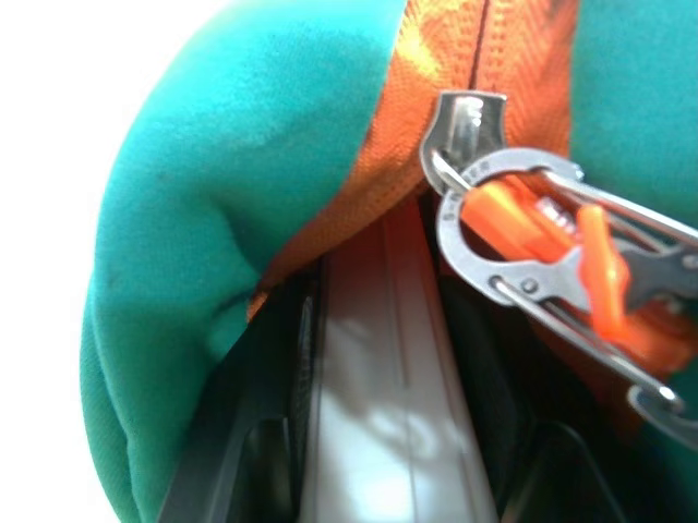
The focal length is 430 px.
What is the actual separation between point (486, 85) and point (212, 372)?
6.3cm

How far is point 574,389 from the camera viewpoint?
0.198 ft

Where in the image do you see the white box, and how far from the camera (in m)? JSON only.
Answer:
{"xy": [383, 414], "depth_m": 0.070}

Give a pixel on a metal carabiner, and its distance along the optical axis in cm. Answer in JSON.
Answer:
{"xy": [524, 240], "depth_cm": 6.0}

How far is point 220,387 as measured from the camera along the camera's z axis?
2.50 inches

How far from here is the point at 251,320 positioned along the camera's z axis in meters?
0.074

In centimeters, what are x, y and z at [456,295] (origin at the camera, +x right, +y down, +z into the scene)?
(1.9, 0.6, 7.5)

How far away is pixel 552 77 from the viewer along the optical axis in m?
0.061

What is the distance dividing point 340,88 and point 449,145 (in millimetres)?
18

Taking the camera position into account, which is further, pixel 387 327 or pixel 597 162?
pixel 387 327

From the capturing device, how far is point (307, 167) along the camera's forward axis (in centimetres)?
6.4

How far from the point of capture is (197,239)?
64mm

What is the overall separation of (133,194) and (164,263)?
11mm

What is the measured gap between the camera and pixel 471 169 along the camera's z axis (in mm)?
62

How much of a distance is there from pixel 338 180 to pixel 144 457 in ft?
0.179

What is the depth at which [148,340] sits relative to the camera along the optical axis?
0.211ft

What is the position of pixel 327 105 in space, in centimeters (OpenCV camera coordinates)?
(-0.3, -2.3, 6.1)
